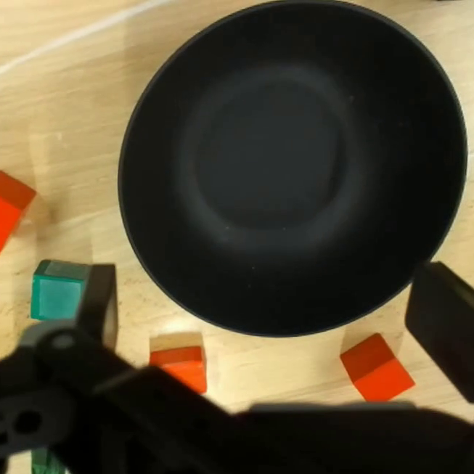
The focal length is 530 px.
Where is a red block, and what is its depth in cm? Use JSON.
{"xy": [3, 197], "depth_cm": 29.8}
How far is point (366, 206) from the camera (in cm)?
31.8
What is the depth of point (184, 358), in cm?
36.5
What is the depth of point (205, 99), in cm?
29.8
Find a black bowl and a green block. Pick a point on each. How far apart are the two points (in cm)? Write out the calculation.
Black bowl: pixel (294, 164), depth ≈ 31.8 cm
Green block: pixel (58, 282), depth ≈ 32.7 cm
Offset in the image plane ≈ 15.9 cm
Depth offset = 32.7 - 31.8 = 0.9 cm
Total distance = √(offset in the image plane² + depth offset²) = √(15.9² + 0.9²) = 15.9 cm
